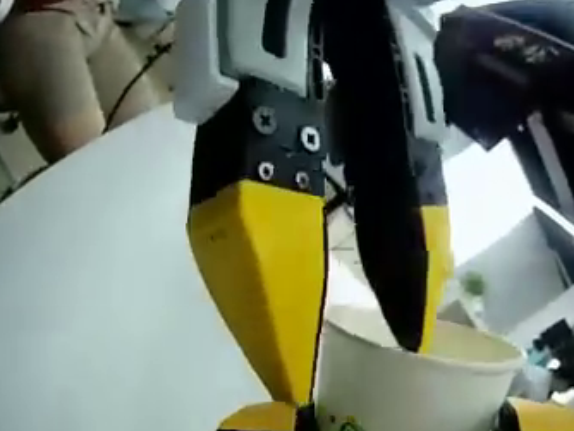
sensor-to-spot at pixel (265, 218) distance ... 7.9 cm
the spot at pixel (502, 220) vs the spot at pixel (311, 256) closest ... the spot at pixel (311, 256)
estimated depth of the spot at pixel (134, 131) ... 43.8 cm
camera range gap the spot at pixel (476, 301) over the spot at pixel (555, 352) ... 106.3 cm
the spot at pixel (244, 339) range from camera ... 8.6 cm
